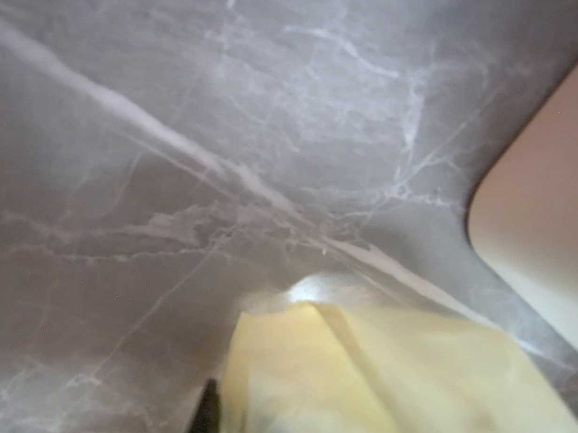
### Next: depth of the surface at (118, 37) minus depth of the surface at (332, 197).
-29 mm

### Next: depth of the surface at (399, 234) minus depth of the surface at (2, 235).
37 mm

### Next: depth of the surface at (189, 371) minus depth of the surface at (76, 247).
22 mm

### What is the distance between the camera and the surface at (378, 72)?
89 mm

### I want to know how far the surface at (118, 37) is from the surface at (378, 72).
66 mm

